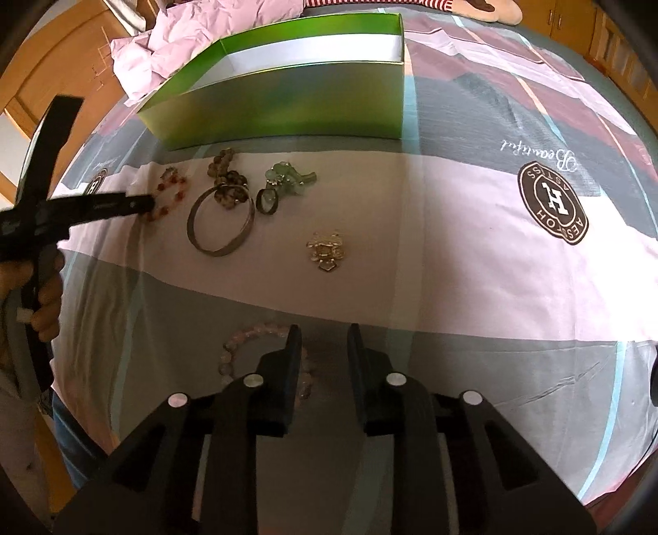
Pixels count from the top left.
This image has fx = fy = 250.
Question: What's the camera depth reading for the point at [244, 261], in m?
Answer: about 0.166m

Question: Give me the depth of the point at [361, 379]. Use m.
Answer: about 0.080m

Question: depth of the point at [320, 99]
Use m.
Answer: about 0.164m

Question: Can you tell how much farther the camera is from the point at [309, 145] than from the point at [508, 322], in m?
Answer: about 0.078m

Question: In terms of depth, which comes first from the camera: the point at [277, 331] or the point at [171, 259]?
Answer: the point at [277, 331]

